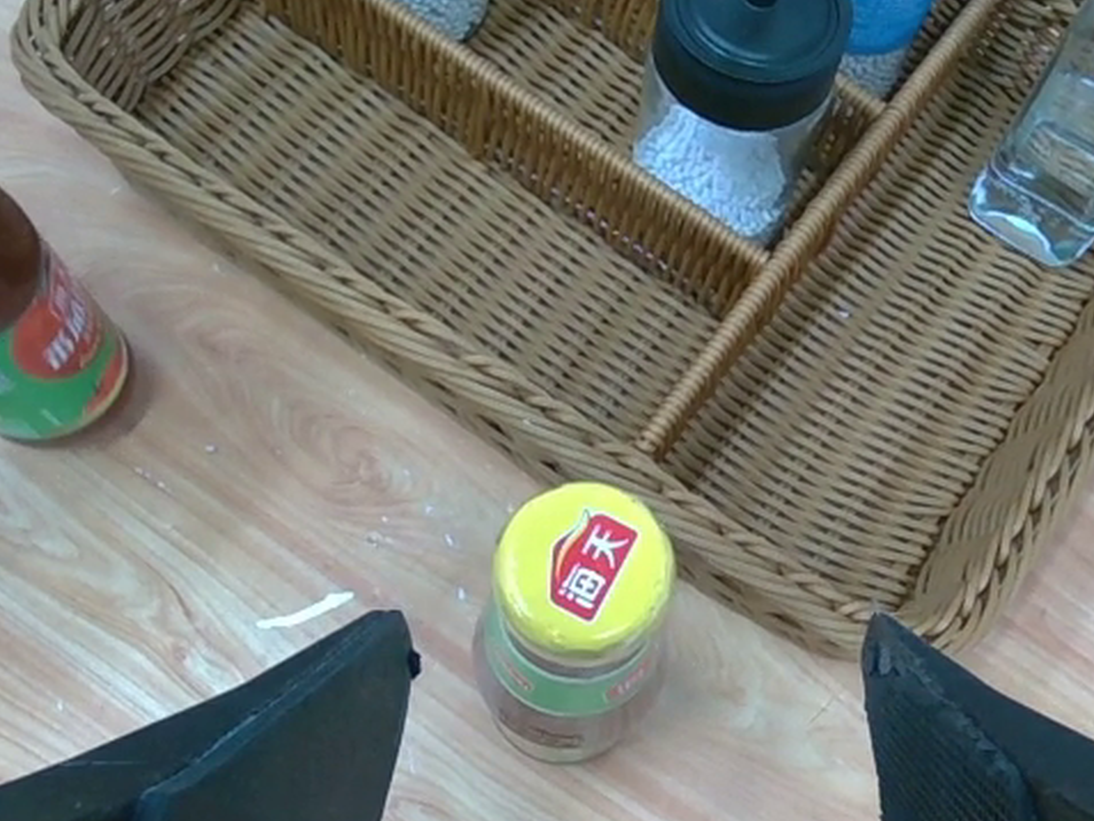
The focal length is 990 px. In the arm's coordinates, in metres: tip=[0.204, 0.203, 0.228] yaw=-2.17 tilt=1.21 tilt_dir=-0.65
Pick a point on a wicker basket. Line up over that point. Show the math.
Wicker basket: at (854, 391)
Going straight down, the gripper lands at: (608, 689)
Offset right in the image ≈ 0.105 m
Offset up in the image ≈ 0.147 m
Image right, in the arm's axes = (cos(yaw), sin(yaw)) = (cos(-2.17), sin(-2.17)) = (-0.564, -0.826)
Image up, in the arm's axes = (-sin(yaw), cos(yaw)) = (0.826, -0.564)
Move = offset right × image right + offset up × image up = 0.105 × (-0.564, -0.826) + 0.147 × (0.826, -0.564) = (0.062, -0.170) m
Target = tip + move = (0.204, 0.203) + (0.062, -0.170) = (0.266, 0.033) m
Length of the move = √(0.062² + (-0.170)²) = 0.181 m
Lined up to begin with (within 0.02 m)? 0.181 ≥ 0.02, so no
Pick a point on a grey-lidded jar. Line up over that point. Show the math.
Grey-lidded jar: at (751, 28)
Going straight down, the gripper lands at: (608, 689)
Offset right in the image ≈ 0.043 m
Offset up in the image ≈ 0.212 m
Image right, in the arm's axes = (cos(yaw), sin(yaw)) = (cos(-2.17), sin(-2.17)) = (-0.564, -0.826)
Image up, in the arm's axes = (-sin(yaw), cos(yaw)) = (0.826, -0.564)
Move = offset right × image right + offset up × image up = 0.043 × (-0.564, -0.826) + 0.212 × (0.826, -0.564) = (0.151, -0.155) m
Target = tip + move = (0.204, 0.203) + (0.151, -0.155) = (0.355, 0.048) m
Length of the move = √(0.151² + (-0.155)²) = 0.216 m
Lined up to begin with (within 0.02 m)? 0.216 ≥ 0.02, so no
